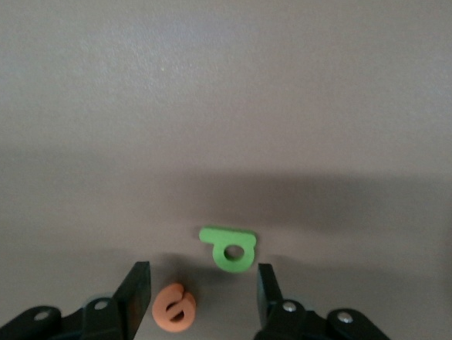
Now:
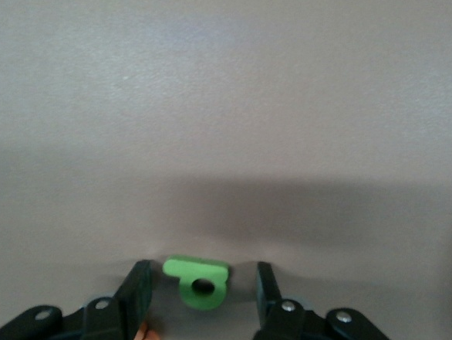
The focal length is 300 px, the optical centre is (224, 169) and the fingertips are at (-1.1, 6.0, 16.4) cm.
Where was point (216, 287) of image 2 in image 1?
[245, 252]
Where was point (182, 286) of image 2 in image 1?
[215, 251]
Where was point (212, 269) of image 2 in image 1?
[242, 236]
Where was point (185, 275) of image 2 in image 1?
[218, 241]
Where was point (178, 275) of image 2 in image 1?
[212, 242]
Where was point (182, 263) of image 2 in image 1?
[215, 231]
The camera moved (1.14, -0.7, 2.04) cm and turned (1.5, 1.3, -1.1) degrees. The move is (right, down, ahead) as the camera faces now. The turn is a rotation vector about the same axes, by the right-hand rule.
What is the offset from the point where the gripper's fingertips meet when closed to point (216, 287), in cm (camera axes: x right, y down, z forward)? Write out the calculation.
Match in image 1: (245, 252)
Lens distortion: small
With the camera's turn undone = (245, 252) rotated by (-1.5, -1.3, 1.1) degrees = (237, 261)
Disparity in y = 261 - 287 = -26 px
Pixels from centre = 261 - 169 = 92 px
Depth = (focal length · move down - pixels from centre · move ahead) / disparity = (300 · (-0.7) - 92 · 2.04) / (-26) = (-210 - 187.68) / (-26) = -397.68 / (-26) = 15.3 cm
Right of the camera = (x - centre x) · depth / focal length = (216 - 224) · 15.3 / 300 = -0.4 cm
Down from the camera = (y - centre y) · depth / focal length = (287 - 169) · 15.3 / 300 = 6.0 cm
Offset = (right, down, depth) - fingertips = (-0.4, 6.0, 15.3) - (-1.1, 6.0, 16.4) = (0.7, 0.0, -1.1) cm
Between the fingers? yes
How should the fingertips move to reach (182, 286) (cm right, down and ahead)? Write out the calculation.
Match in image 1: (215, 251)
Lens distortion: small
With the camera's turn undone = (215, 251) rotated by (-1.5, -1.3, 1.1) degrees = (206, 259)
Disparity in y = 259 - 286 = -27 px
Pixels from centre = 259 - 169 = 90 px
Depth = (focal length · move down - pixels from centre · move ahead) / disparity = (300 · (-0.7) - 90 · 2.04) / (-27) = (-210 - 183.6) / (-27) = -393.6 / (-27) = 14.6 cm
Right of the camera = (x - centre x) · depth / focal length = (182 - 224) · 14.6 / 300 = -2.0 cm
Down from the camera = (y - centre y) · depth / focal length = (286 - 169) · 14.6 / 300 = 5.7 cm
Offset = (right, down, depth) - fingertips = (-2.0, 5.7, 14.6) - (-1.1, 6.0, 16.4) = (-0.9, -0.3, -1.8) cm
Between the fingers? yes
